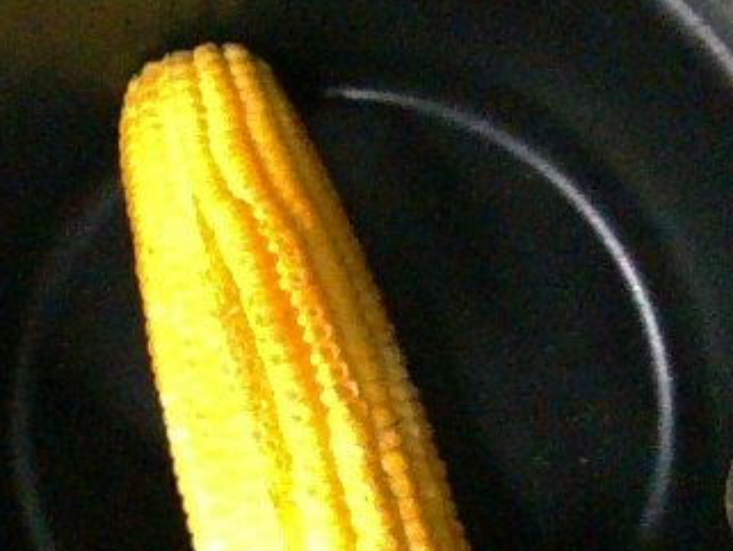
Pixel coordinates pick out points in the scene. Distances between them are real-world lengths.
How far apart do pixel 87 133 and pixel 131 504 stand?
0.086 metres

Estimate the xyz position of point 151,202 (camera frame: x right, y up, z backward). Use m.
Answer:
(-0.042, 0.014, -0.176)

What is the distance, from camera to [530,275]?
0.202 meters

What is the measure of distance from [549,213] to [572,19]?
0.191ft

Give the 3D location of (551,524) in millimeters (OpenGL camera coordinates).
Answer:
(38, -51, -193)

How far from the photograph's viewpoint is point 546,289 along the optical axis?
0.660ft

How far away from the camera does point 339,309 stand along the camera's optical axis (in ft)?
0.552

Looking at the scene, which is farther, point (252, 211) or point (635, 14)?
point (252, 211)

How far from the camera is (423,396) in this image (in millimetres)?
202

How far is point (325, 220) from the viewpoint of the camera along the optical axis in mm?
178

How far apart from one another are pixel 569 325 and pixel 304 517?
0.250ft

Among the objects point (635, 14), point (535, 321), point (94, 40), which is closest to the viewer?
point (635, 14)

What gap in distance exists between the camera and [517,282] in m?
0.203

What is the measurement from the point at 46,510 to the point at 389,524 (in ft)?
0.311

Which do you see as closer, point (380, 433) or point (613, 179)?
point (380, 433)

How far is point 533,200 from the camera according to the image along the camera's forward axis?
0.204 m

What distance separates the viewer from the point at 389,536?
0.154m

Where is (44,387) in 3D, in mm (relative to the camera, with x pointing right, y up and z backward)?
(-78, -27, -213)

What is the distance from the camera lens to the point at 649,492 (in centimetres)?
19.0

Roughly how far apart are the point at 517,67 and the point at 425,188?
37 millimetres

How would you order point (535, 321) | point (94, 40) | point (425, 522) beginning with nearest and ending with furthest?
point (425, 522), point (94, 40), point (535, 321)

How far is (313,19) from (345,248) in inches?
1.96

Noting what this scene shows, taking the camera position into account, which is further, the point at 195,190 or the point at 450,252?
the point at 450,252
